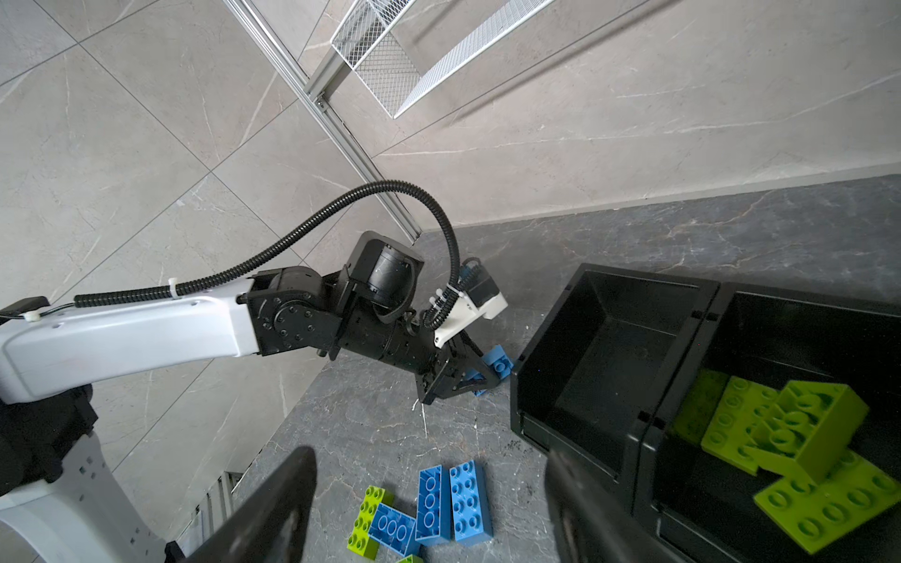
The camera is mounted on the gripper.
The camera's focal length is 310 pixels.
From the wrist camera's view, which side of the blue lego at pixel (498, 362) faces away from the gripper: left or right? Answer: Right.
Annotating this image, I draw a line starting at the gripper and ending at the blue lego at pixel (498, 362). Does it head right or left? Answer: Right.
